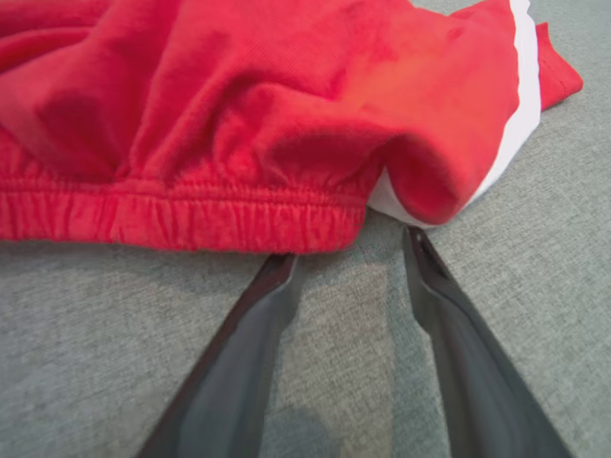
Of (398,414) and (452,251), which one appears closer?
(398,414)

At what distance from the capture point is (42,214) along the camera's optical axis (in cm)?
9.2

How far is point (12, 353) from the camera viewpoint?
0.289ft

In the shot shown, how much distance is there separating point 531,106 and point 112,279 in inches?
6.61

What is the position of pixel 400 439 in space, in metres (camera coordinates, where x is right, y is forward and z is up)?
(0.026, 0.084, -0.059)

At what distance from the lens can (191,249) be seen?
9.2 cm

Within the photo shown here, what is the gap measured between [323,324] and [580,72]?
23.4 cm

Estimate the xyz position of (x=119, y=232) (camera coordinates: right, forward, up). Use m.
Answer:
(-0.051, 0.092, -0.001)

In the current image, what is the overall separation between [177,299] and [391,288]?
2.61 inches

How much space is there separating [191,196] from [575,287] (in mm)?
139

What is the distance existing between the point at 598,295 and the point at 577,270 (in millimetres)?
12

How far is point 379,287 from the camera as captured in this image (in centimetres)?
10.2

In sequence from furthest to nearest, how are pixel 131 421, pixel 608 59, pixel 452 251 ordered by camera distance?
pixel 608 59
pixel 452 251
pixel 131 421

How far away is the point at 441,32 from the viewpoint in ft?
0.36

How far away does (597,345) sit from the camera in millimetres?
97

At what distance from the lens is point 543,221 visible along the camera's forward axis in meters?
0.12

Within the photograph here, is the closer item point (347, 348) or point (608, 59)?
point (347, 348)

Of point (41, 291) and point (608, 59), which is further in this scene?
point (608, 59)

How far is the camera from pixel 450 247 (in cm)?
10.9

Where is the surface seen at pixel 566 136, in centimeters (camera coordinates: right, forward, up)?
(13.6, 14.2, 4.8)

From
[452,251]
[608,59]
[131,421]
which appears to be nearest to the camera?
[131,421]

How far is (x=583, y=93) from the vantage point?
16.3 centimetres

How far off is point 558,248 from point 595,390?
0.05m
